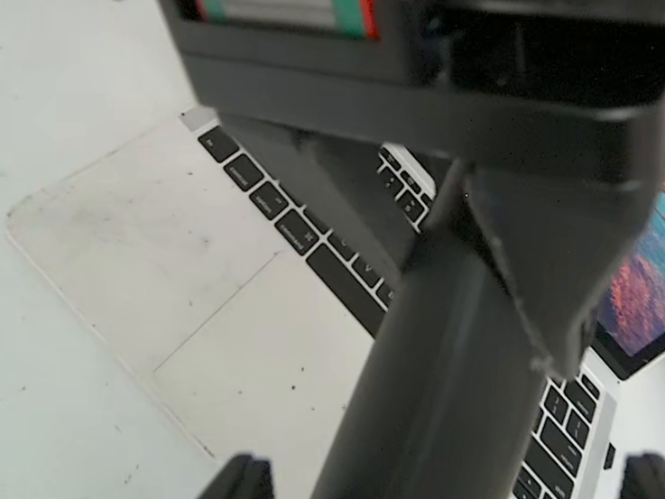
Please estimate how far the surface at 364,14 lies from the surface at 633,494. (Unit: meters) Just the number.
0.074
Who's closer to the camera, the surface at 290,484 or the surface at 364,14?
surface at 364,14
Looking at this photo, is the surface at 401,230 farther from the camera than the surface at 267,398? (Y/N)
N.
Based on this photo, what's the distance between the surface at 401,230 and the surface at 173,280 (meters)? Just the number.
0.200
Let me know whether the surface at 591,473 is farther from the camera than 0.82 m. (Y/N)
N.
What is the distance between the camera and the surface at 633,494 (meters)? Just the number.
0.089
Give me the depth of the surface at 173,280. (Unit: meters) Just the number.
0.296
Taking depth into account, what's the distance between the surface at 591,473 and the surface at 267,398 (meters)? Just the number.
0.209
